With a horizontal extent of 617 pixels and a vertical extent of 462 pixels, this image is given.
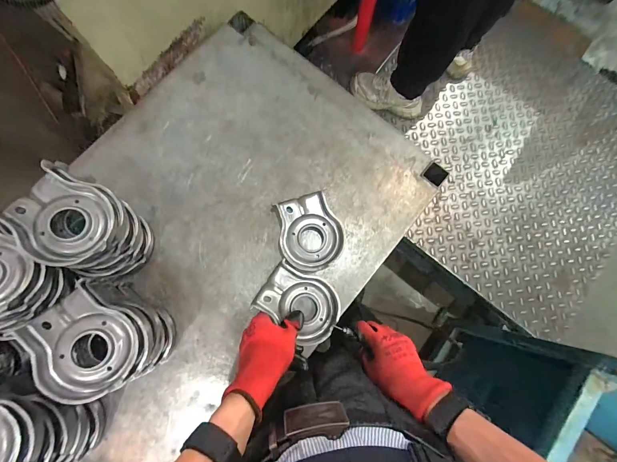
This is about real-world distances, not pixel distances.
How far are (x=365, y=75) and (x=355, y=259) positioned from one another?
0.764 metres

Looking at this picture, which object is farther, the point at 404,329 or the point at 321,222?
the point at 404,329

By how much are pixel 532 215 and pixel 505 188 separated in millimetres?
123

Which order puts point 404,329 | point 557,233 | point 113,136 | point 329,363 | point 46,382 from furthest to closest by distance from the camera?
point 404,329, point 557,233, point 113,136, point 329,363, point 46,382

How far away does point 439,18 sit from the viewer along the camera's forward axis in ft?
2.294

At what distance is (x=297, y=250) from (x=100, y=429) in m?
0.384

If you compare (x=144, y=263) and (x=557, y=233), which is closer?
(x=144, y=263)

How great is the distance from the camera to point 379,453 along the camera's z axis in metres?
0.286

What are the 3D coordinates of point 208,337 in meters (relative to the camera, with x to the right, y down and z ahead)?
(-0.156, 0.166, 0.447)

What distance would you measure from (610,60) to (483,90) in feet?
2.166

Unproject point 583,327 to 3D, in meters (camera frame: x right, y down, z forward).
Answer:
(1.057, 0.373, 1.108)

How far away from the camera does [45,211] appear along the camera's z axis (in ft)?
1.189

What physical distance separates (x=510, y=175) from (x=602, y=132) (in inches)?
15.14

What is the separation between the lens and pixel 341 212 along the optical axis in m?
0.492

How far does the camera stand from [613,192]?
98.8 centimetres

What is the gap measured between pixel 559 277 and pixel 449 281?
35.2 centimetres

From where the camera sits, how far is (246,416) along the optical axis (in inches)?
11.43

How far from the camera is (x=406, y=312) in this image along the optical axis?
1.221 meters

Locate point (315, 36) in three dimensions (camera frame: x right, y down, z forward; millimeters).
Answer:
(23, -647, 954)

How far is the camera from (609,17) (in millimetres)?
1185

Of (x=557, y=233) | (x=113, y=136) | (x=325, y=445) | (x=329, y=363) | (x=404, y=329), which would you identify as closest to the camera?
(x=325, y=445)

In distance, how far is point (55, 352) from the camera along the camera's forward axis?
0.334 metres
